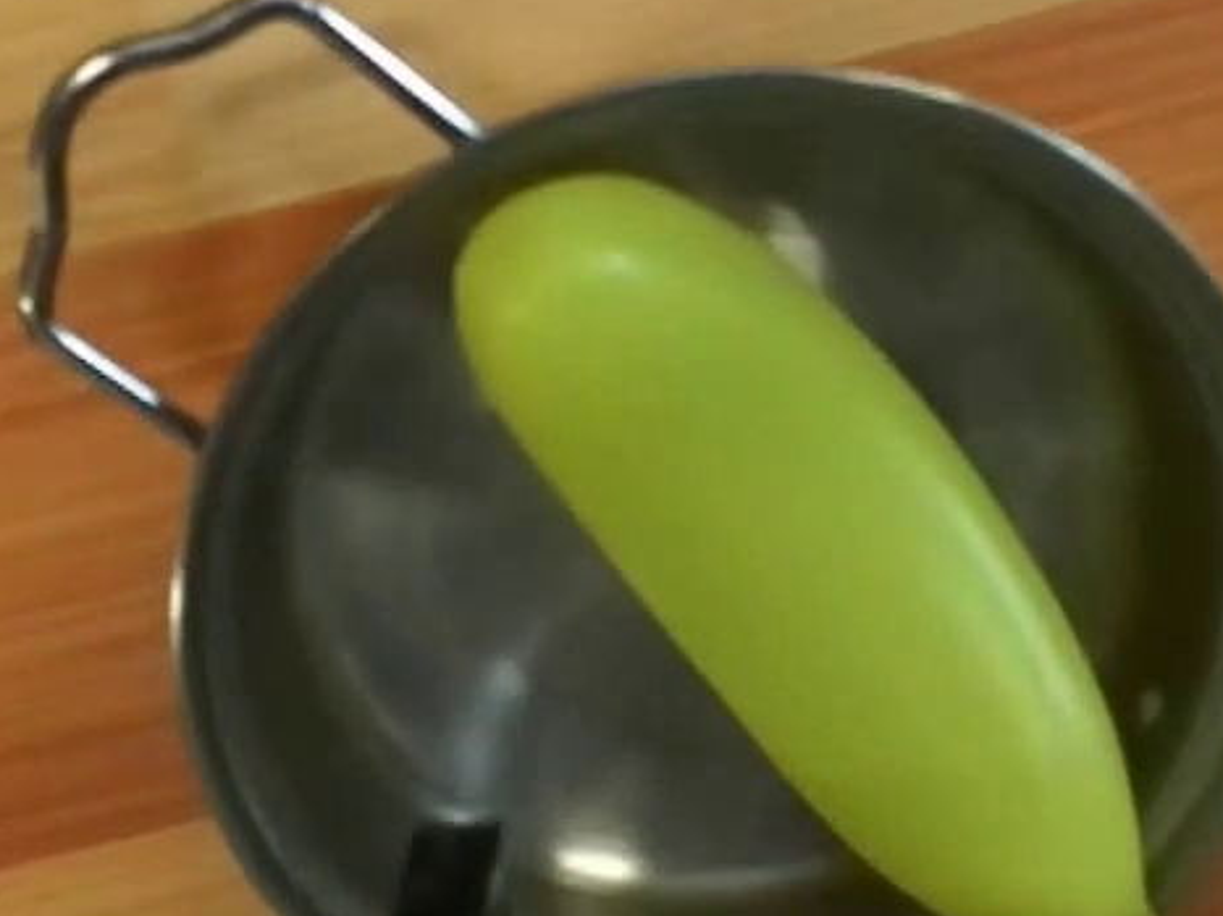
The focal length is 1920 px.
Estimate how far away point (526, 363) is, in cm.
16.2
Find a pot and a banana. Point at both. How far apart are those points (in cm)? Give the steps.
Pot: pixel (394, 599), depth ~ 19.2 cm
Banana: pixel (825, 568), depth ~ 16.7 cm
Difference in the image plane ~ 4.1 cm
Depth difference = 19.2 - 16.7 = 2.5 cm
Distance = sqrt(difference in the image plane**2 + depth difference**2) = sqrt(4.1**2 + 2.5**2) = 4.8 cm
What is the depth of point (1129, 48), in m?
0.181
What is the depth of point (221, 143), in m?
0.177
